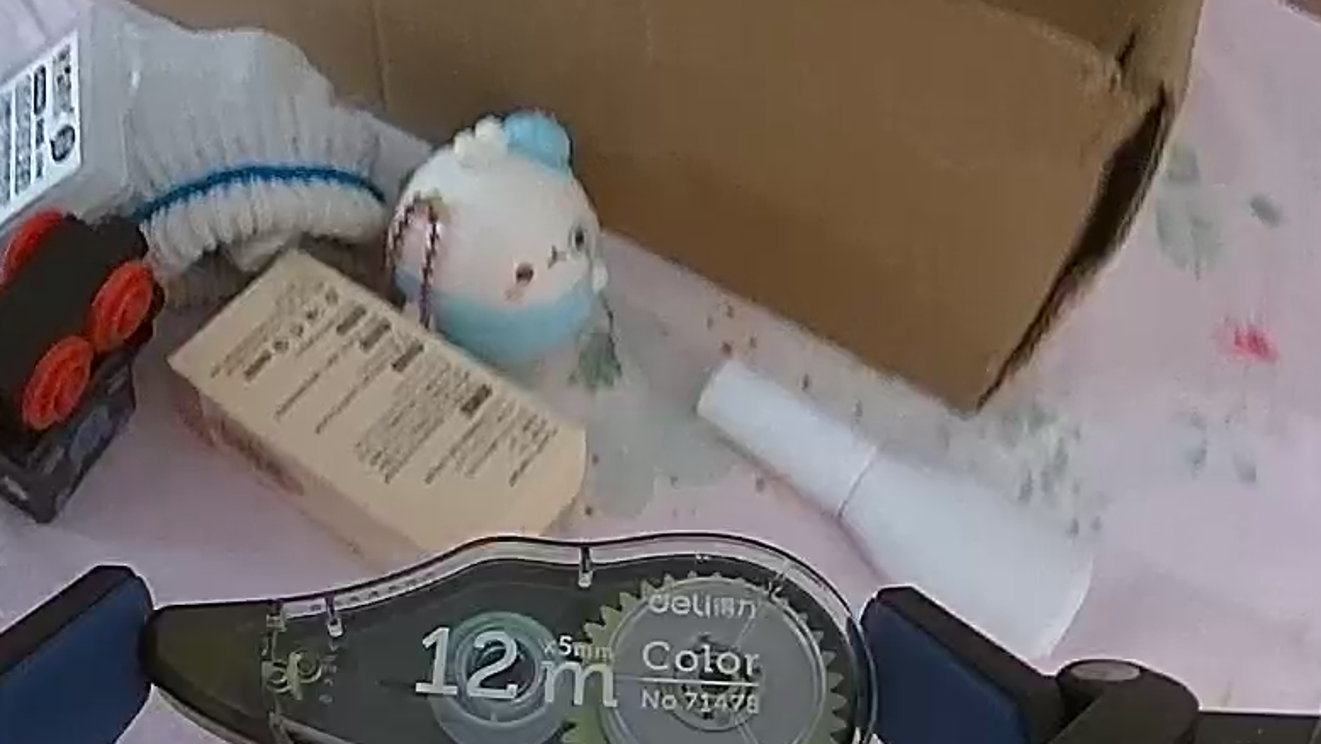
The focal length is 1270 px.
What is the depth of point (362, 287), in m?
0.266
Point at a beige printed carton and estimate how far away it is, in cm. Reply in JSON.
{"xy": [384, 413], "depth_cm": 24.7}
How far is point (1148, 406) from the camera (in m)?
0.284
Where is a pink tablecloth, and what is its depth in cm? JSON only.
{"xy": [1318, 328], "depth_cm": 30.3}
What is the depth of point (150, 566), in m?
0.249
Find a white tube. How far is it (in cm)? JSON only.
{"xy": [893, 498], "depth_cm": 24.9}
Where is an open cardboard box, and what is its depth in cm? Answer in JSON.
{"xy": [724, 90], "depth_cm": 25.2}
